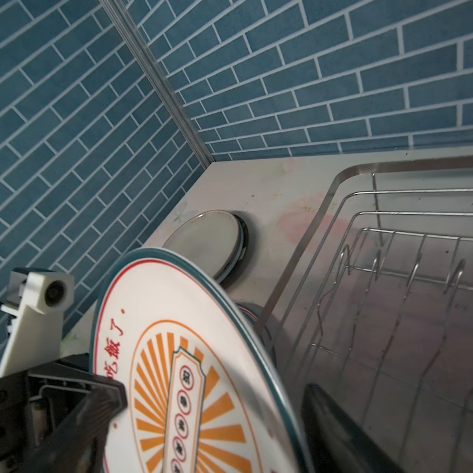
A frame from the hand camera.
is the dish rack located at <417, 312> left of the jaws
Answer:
no
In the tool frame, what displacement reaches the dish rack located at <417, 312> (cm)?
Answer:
Go 24.4 cm to the right, 10.6 cm down and 17.1 cm forward.
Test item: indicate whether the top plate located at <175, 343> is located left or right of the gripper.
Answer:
I'd say left.
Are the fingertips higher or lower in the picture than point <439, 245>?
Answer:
The fingertips are lower in the picture.
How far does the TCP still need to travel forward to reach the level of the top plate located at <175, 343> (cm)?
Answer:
About 4.0 cm along the axis.
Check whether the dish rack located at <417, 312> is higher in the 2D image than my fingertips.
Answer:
Yes.
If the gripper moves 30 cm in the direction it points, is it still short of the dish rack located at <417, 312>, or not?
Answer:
no
